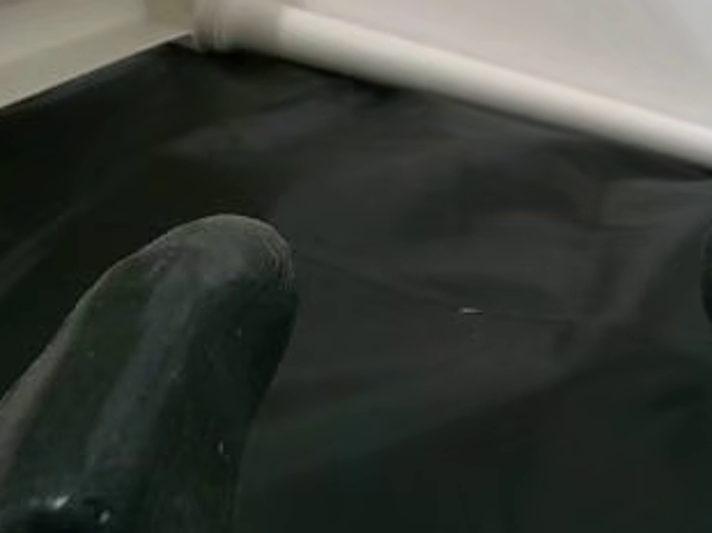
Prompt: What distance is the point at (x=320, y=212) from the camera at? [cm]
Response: 38.4 cm

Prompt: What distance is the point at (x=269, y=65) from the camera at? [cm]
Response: 61.0 cm

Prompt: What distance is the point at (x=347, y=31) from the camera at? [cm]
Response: 63.2 cm

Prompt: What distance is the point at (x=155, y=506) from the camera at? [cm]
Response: 6.6 cm

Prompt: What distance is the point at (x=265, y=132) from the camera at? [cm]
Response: 46.9 cm

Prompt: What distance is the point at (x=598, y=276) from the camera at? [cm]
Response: 36.7 cm

